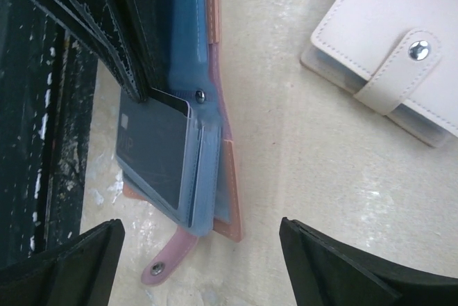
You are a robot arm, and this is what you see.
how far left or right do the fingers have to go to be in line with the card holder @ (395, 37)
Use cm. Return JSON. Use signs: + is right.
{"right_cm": 10.8}
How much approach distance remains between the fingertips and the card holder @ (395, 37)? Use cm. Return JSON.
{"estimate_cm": 8.1}
